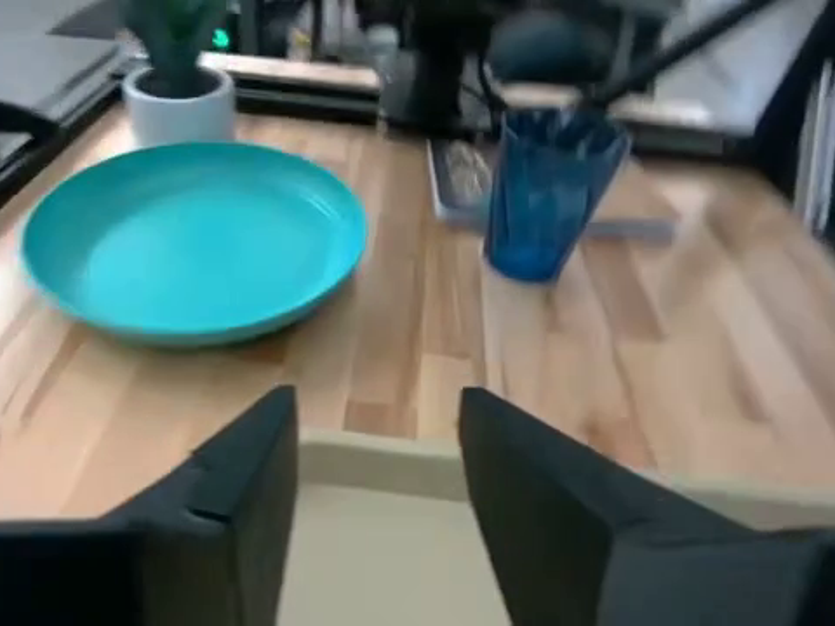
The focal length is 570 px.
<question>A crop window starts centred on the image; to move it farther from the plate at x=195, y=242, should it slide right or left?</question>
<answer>Right</answer>
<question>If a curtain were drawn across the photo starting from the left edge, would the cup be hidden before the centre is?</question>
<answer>No</answer>
